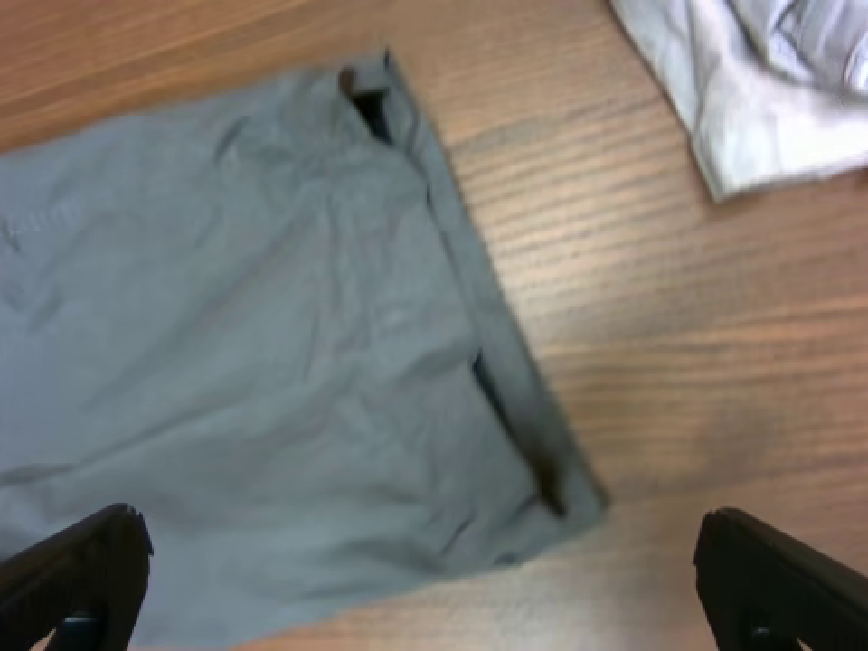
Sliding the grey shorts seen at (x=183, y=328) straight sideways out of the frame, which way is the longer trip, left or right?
right
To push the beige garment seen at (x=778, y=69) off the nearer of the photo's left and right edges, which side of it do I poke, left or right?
left
